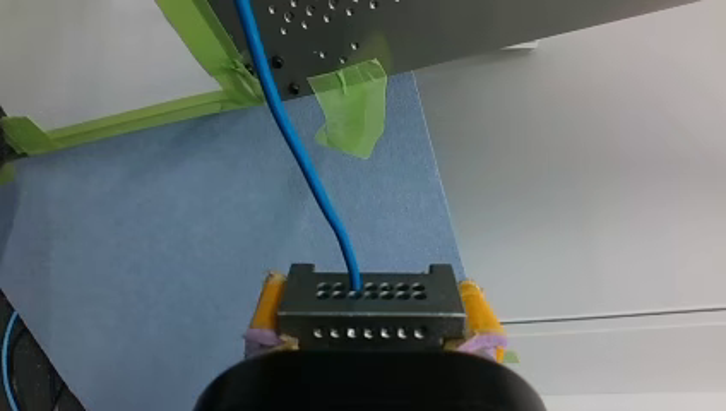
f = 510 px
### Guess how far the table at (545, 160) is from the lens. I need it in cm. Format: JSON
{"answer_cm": 64.6}

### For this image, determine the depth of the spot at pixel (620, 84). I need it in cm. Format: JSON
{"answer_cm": 59.1}

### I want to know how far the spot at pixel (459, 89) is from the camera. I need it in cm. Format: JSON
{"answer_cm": 61.8}

